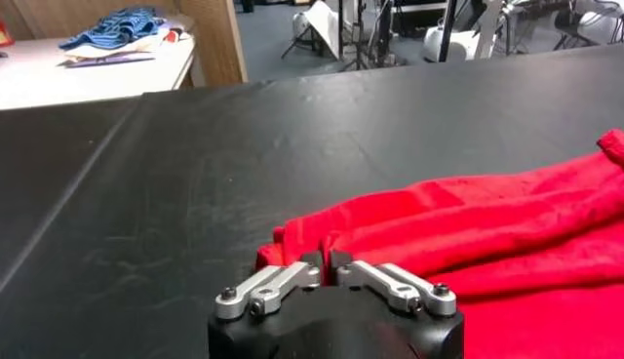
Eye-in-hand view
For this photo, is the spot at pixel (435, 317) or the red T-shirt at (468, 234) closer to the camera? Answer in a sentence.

Between the spot at pixel (435, 317) and the red T-shirt at (468, 234), the lens is nearest to the spot at pixel (435, 317).

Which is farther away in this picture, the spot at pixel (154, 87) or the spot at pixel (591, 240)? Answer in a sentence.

Out of the spot at pixel (154, 87) and the spot at pixel (591, 240), the one further from the camera is the spot at pixel (154, 87).

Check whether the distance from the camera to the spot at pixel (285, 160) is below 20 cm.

no

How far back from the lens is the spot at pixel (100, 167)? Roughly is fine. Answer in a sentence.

Relative to the camera, the spot at pixel (100, 167) sits at a depth of 40 cm.

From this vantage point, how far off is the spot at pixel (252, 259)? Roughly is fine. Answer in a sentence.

Looking through the camera, the spot at pixel (252, 259) is about 27 cm away.

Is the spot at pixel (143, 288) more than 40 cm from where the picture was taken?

no

